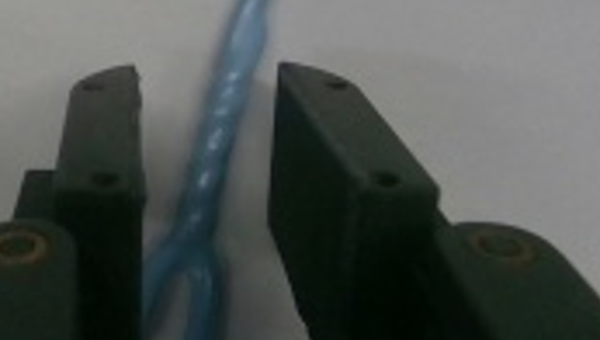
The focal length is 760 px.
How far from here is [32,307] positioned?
5.8 cm

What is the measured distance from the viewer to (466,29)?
11.7 cm

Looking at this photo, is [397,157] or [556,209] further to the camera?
[556,209]

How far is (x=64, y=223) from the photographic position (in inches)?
2.66

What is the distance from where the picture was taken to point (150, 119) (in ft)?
0.363

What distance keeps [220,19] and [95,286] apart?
5.4 cm

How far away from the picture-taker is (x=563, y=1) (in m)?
0.119

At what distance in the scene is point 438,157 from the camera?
11.6cm

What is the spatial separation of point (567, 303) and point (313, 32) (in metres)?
0.058

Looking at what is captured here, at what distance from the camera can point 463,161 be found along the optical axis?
11.6 centimetres

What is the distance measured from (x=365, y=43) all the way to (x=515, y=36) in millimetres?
21

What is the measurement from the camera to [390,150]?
0.078m

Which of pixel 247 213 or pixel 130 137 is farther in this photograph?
pixel 247 213

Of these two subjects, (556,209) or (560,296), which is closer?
(560,296)

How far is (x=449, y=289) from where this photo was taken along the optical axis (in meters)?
0.071

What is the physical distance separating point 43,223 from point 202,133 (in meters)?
0.046

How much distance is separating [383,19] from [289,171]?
1.49 inches

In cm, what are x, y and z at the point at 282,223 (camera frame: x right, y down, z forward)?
(-0.2, 0.6, 9.0)

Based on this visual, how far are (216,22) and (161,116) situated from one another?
16 millimetres

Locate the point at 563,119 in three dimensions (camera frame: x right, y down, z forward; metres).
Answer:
(0.037, -0.008, 0.118)

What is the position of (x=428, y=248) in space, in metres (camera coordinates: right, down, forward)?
(0.011, 0.007, 0.075)
